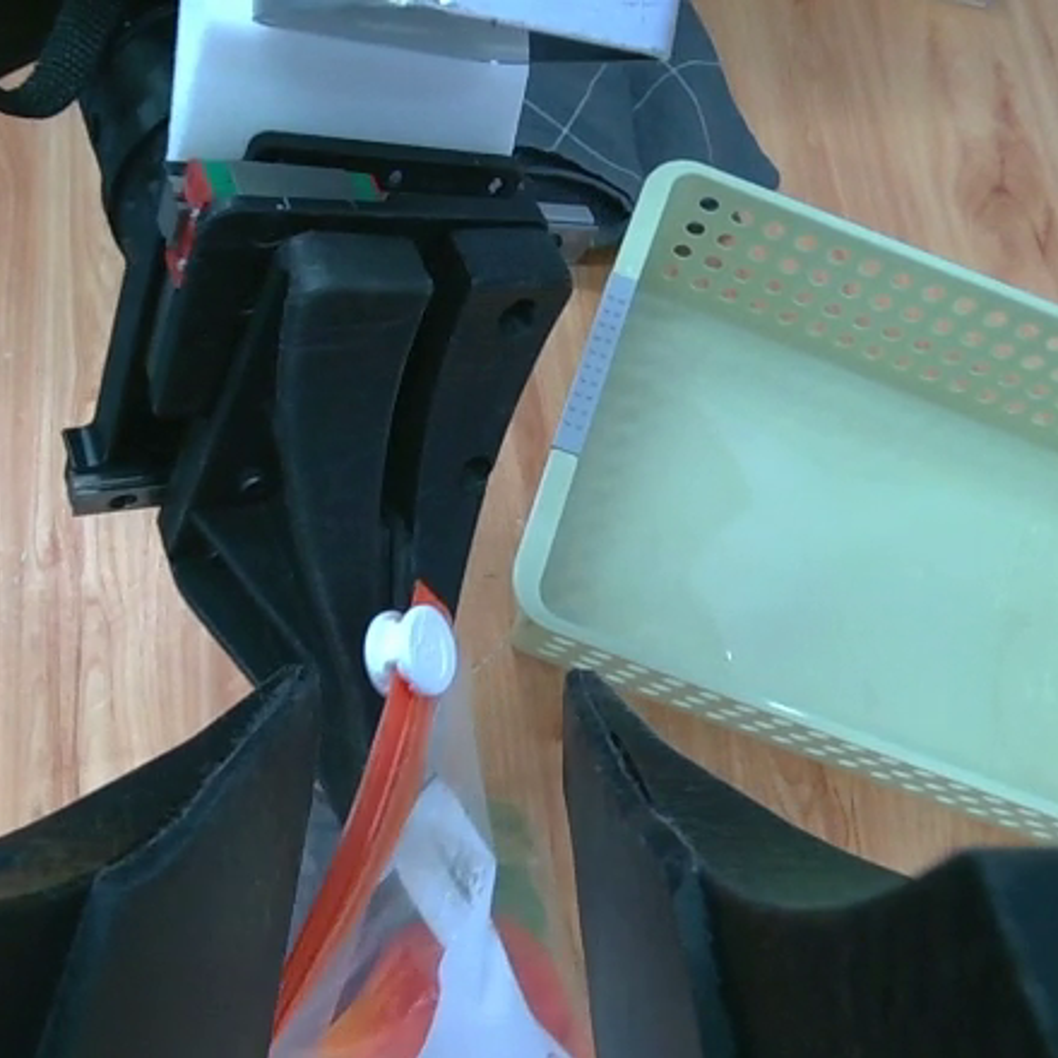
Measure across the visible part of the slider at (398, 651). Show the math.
Physical size ≈ 1.7 cm
Edge pixels: (364, 651), (455, 651)
Size in pixels = 455 - 364 = 91 px
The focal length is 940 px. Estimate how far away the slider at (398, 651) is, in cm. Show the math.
Depth = focal length · physical size / size in pixels = 940 · 1.7 / 91 = 17.6 cm
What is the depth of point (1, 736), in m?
0.362
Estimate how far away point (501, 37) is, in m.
0.126
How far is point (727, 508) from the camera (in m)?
0.433
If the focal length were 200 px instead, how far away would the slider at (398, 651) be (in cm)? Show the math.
Depth = focal length · physical size / size in pixels = 200 · 1.7 / 91 = 3.7 cm
